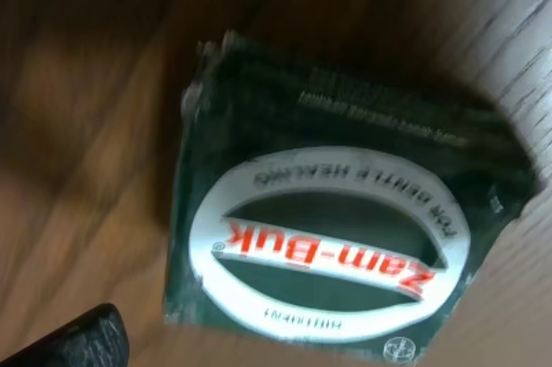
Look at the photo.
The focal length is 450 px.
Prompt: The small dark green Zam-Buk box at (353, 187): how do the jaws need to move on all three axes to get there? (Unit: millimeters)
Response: 2 to the right, 35 up and 0 forward

